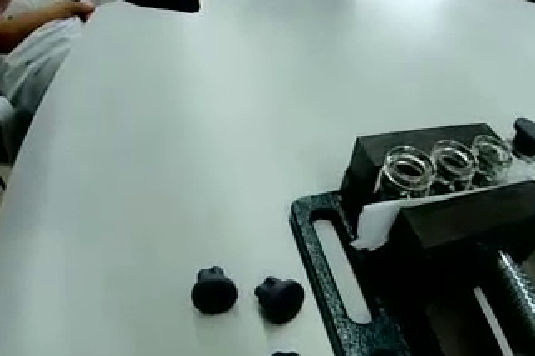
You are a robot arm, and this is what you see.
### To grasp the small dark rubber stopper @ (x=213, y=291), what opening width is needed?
0.7 inches

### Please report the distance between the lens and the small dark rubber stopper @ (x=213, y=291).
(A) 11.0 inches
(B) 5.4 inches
B

